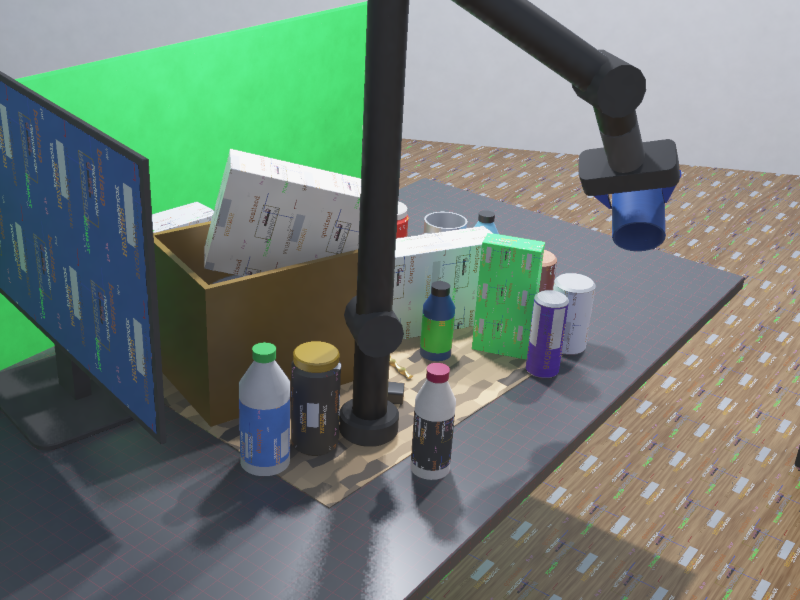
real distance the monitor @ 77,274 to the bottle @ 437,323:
2 ft.
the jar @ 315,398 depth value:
5 ft.
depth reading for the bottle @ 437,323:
5 ft.
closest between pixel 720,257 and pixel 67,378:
Pixel 67,378.
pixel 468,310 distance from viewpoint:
6 ft.
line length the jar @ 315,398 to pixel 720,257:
8 ft.
